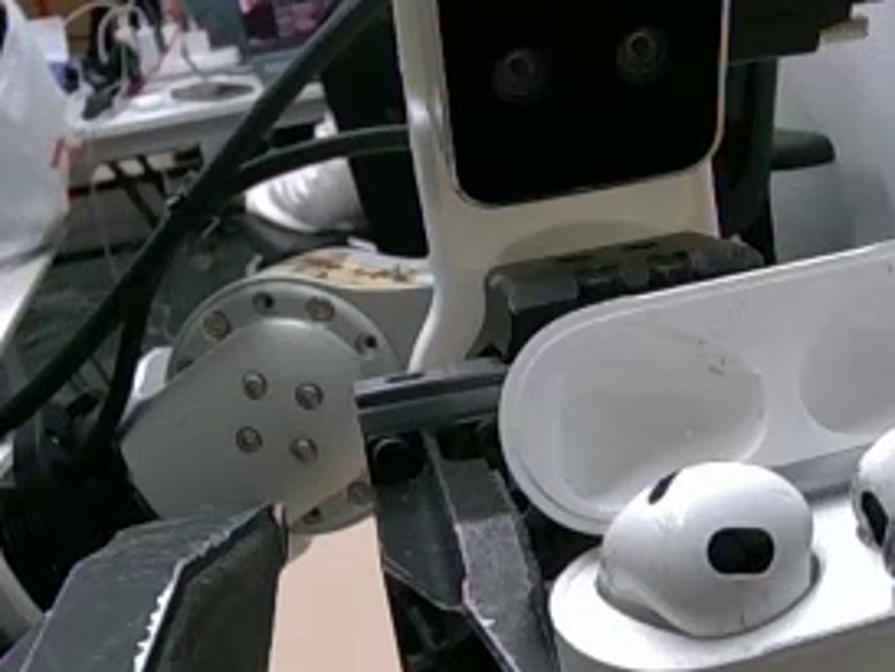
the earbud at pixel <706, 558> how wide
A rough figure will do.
2 cm
